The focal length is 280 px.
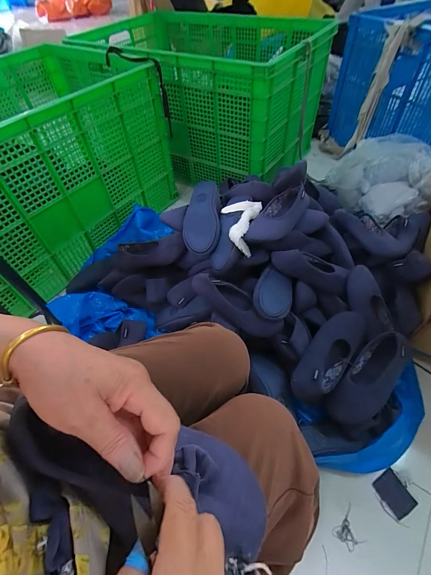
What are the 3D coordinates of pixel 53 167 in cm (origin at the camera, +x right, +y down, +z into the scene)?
(-49.4, -36.7, 86.5)

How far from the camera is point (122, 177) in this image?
1.086m

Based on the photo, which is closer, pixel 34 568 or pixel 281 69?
pixel 34 568

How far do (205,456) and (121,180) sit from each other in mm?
1069

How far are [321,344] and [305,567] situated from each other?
1.474ft

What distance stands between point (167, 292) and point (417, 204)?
3.113 ft

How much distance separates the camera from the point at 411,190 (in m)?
1.030

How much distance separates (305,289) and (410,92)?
1.175m

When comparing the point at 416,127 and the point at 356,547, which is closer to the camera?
the point at 356,547

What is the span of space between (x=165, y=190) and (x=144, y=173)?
131 millimetres

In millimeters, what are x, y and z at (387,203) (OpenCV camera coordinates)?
(645, -313, 1058)

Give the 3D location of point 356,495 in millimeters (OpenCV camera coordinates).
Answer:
(322, 473, 645)

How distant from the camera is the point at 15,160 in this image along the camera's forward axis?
77.3 cm

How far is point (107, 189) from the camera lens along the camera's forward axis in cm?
105.3

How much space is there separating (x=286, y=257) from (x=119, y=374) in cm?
62.9

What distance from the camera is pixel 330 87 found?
5.868ft

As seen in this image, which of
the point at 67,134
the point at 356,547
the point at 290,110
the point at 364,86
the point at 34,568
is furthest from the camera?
the point at 364,86

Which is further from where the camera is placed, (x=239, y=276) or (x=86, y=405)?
(x=239, y=276)

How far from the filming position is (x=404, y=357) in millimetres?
629

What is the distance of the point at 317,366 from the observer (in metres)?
0.655

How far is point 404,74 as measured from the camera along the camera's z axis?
123.2 cm

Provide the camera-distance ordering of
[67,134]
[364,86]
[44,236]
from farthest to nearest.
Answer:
[364,86] → [44,236] → [67,134]

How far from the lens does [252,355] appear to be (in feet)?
2.511
